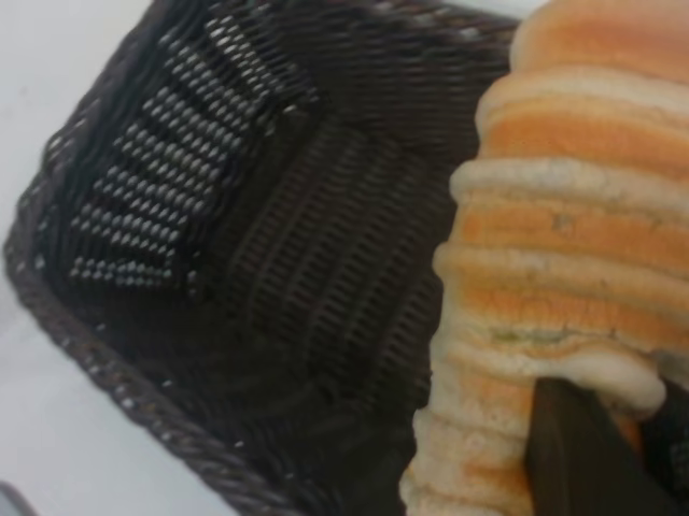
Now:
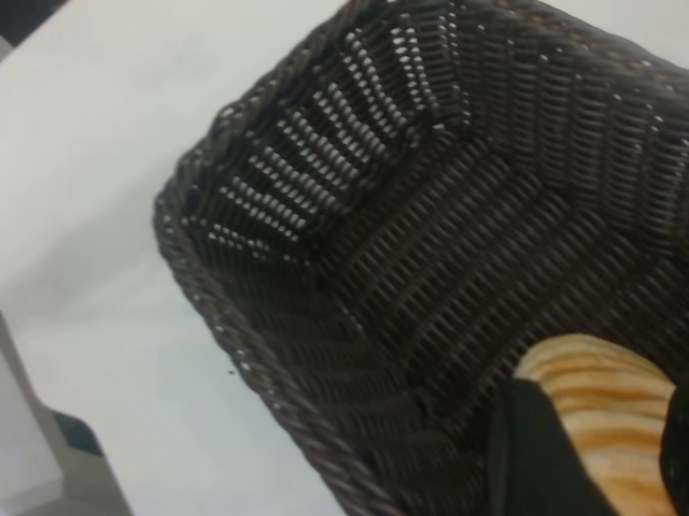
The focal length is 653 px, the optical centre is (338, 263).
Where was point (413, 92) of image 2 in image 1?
[252, 80]
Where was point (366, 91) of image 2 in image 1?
[200, 90]
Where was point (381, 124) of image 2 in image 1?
[229, 118]
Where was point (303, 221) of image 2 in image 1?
[175, 233]
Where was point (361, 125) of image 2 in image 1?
[207, 123]
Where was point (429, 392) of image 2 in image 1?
[332, 376]
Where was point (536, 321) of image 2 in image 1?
[418, 284]
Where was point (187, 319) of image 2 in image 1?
hidden
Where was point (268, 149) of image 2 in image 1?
[112, 170]
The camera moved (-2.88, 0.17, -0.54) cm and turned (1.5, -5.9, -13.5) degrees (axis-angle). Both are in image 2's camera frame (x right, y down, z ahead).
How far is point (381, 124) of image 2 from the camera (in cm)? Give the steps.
Match in image 1: (229, 118)
Lens distortion: small
Without the rotation = (229, 118) rotated by (-1.5, 5.9, 13.5) degrees = (331, 124)
Shift in x = 331 - 381 = -50 px
Pixels from centre = 331 - 338 = -7 px
Depth = (focal length × move right - pixels from centre × move ahead) / shift = (653 × (-2.88) - (-7) × (-0.54)) / (-50) = (-1880.64 - 3.78) / (-50) = -1884.42 / (-50) = 37.7 cm
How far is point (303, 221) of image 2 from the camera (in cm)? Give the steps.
Match in image 1: (175, 233)
Lens distortion: small
Without the rotation = (175, 233) rotated by (-1.5, 5.9, 13.5) degrees = (254, 222)
Shift in x = 254 - 303 = -49 px
Pixels from centre = 254 - 338 = -84 px
Depth = (focal length × move right - pixels from centre × move ahead) / shift = (653 × (-2.88) - (-84) × (-0.54)) / (-49) = (-1880.64 - 45.36) / (-49) = -1926 / (-49) = 39.3 cm
